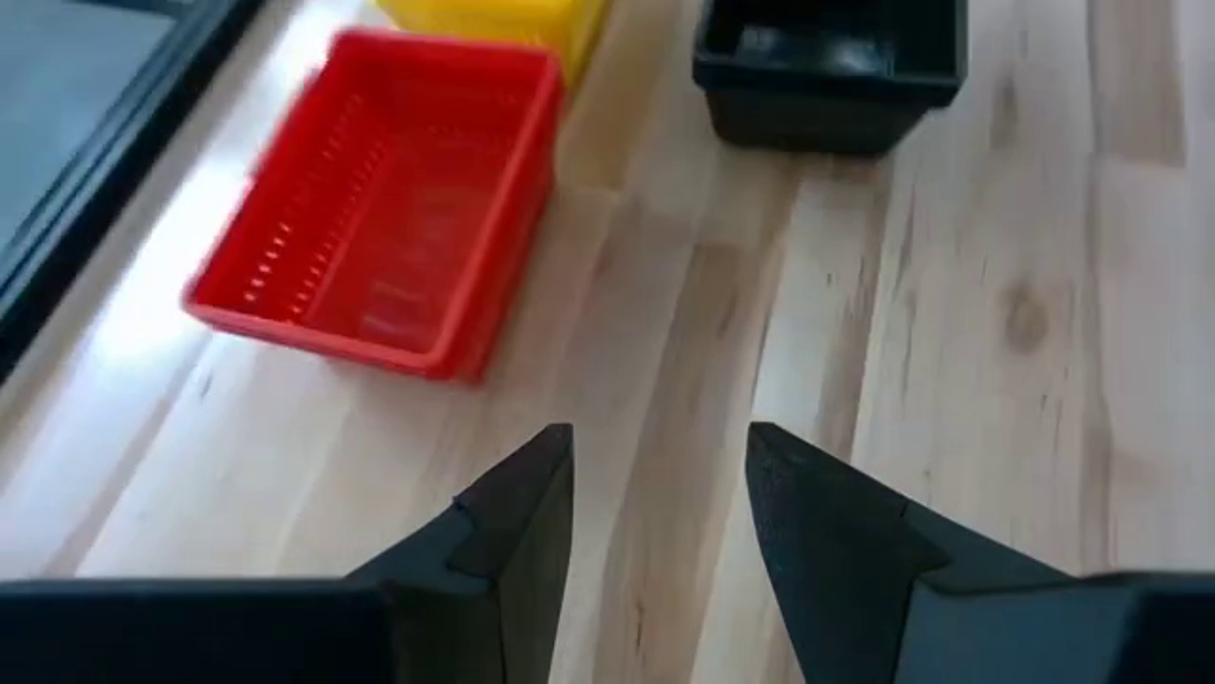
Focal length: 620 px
(1) Suppose the image is mirrored across its vertical midline. Is the red basket seen at column 365, row 265 then left or right of centre?
Solution: right
(2) Taking x to grow rightward, would the offset dx = x_object - x_centre for the red basket seen at column 365, row 265 be positive or negative?
Solution: negative
